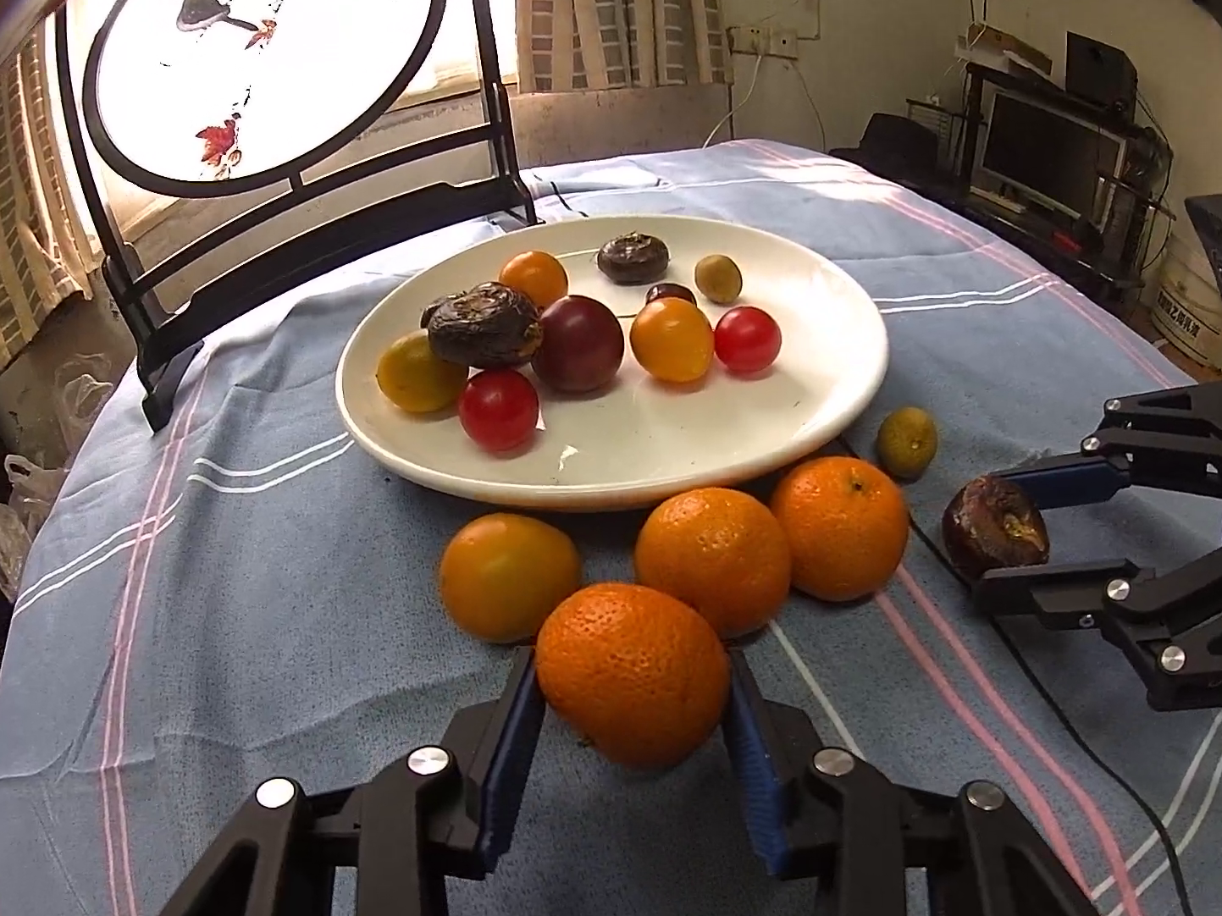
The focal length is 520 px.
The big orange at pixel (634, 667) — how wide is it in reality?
4.0 centimetres.
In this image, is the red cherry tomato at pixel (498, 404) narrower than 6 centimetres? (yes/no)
Yes.
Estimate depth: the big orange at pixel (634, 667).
9.5 centimetres.
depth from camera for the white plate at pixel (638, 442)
19.7 centimetres.
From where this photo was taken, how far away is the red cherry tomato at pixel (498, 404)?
18.0 centimetres.
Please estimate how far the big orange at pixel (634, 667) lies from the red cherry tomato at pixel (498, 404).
12.2 centimetres.
